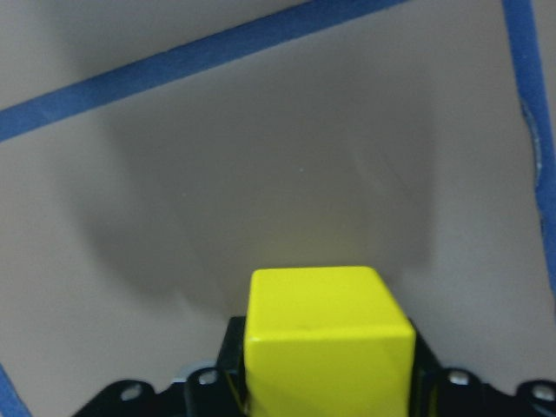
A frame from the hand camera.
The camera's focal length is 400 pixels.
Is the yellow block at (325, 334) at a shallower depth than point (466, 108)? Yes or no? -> yes
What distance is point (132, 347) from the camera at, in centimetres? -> Around 16.7 centimetres.
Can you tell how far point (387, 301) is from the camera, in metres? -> About 0.134 metres.
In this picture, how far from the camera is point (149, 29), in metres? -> Roughly 0.139 metres from the viewpoint.
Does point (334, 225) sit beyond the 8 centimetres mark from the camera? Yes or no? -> yes
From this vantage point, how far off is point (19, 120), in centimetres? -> 14.4 centimetres.
